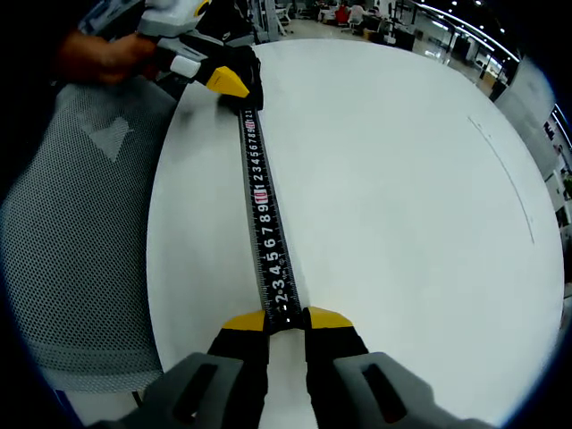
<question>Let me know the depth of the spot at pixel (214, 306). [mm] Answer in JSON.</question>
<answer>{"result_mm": 132}</answer>
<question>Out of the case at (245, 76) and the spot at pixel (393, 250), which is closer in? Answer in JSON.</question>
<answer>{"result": "spot at pixel (393, 250)"}</answer>
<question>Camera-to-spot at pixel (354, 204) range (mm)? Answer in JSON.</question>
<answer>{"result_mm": 158}</answer>
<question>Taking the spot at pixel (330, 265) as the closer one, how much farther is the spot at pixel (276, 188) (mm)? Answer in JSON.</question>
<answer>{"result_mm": 28}</answer>
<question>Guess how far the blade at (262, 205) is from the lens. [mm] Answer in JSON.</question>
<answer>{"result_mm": 146}</answer>
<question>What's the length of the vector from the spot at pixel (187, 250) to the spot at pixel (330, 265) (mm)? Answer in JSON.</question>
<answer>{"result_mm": 123}</answer>
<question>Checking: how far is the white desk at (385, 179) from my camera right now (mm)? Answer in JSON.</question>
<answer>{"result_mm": 166}</answer>
